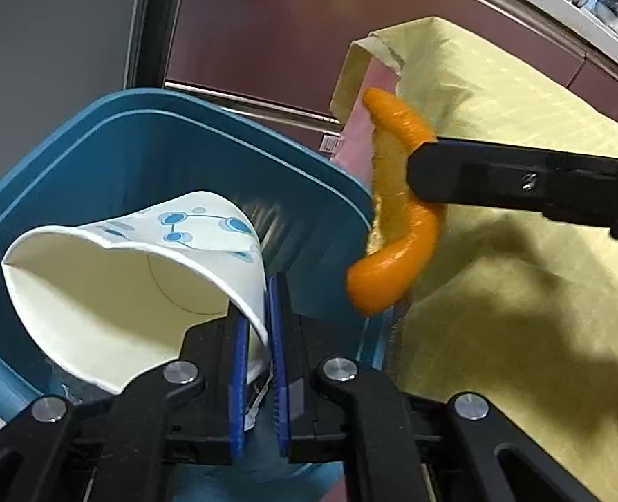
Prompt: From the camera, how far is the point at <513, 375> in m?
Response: approximately 0.142 metres

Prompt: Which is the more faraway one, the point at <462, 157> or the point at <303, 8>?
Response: the point at <303, 8>

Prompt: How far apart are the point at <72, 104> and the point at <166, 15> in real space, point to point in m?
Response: approximately 0.183 metres

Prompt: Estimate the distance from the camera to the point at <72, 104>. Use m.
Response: approximately 0.494 metres

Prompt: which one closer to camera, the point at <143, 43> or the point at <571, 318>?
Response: the point at <571, 318>

